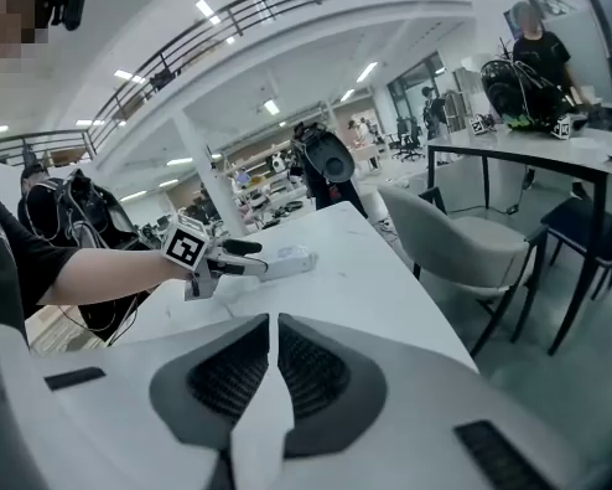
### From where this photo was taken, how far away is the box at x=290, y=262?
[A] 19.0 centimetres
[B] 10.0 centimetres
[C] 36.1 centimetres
C

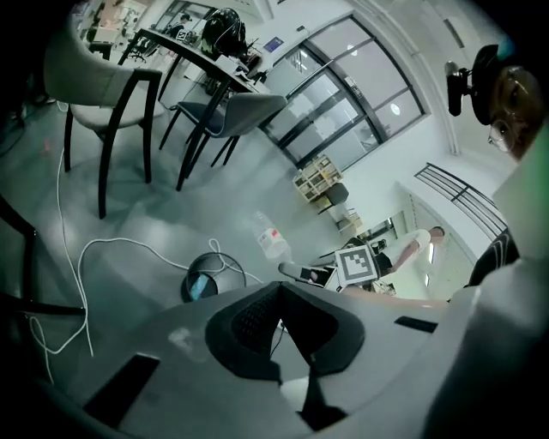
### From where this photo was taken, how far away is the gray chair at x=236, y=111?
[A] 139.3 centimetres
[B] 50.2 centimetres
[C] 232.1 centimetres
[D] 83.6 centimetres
B

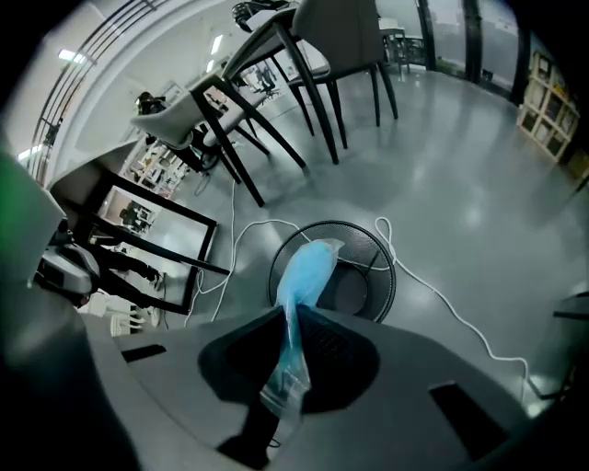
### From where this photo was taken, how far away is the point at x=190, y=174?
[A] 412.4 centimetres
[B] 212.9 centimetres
B

